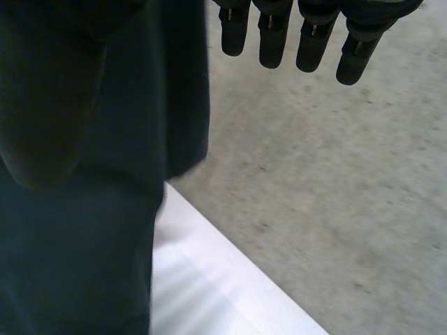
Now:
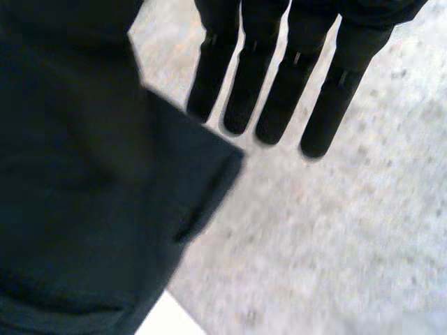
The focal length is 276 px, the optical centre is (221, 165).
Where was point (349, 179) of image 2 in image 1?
[349, 119]
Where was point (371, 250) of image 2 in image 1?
[360, 179]
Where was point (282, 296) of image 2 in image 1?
[286, 212]
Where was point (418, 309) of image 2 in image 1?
[388, 222]
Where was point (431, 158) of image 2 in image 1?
[427, 99]
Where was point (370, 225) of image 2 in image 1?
[362, 159]
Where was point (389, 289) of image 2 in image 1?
[369, 208]
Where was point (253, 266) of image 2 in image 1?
[264, 190]
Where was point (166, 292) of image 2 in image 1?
[196, 208]
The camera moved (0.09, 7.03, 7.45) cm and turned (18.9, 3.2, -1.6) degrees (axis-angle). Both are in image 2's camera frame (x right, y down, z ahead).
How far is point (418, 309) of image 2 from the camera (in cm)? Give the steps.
Same point in image 1: (388, 222)
Lens distortion: small
With the camera's turn undone = (388, 222) rotated by (-18.9, -3.2, 1.6) degrees = (385, 329)
Shift in x = 385 - 418 = -33 px
Pixels from centre = 385 - 221 = 164 px
Depth = (focal length * move right - pixels from centre * move ahead) / shift = (276 * 0.09 - 164 * 7.45) / (-33) = (24.84 - 1221.8) / (-33) = -1196.96 / (-33) = 36.3 cm
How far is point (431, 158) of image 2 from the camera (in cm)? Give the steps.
Same point in image 1: (427, 99)
Lens distortion: small
With the camera's turn undone = (427, 99) rotated by (-18.9, -3.2, 1.6) degrees = (401, 197)
Shift in y = 197 - 158 = 39 px
Pixels from centre = 197 - 165 = 32 px
Depth = (focal length * move down - pixels from centre * move ahead) / shift = (276 * 7.03 - 32 * 7.45) / 39 = (1940.28 - 238.4) / 39 = 1701.88 / 39 = 43.6 cm
